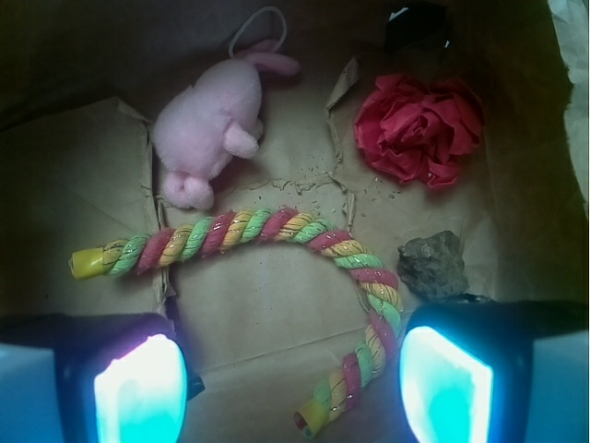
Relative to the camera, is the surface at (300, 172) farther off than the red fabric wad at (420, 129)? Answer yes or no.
yes

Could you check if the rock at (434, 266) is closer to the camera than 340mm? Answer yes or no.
yes

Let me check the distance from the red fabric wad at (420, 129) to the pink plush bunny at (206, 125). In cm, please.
9.8cm

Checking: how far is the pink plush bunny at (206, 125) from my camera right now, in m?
0.139m

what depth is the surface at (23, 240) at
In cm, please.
16.0cm

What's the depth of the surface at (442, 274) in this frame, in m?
0.147m

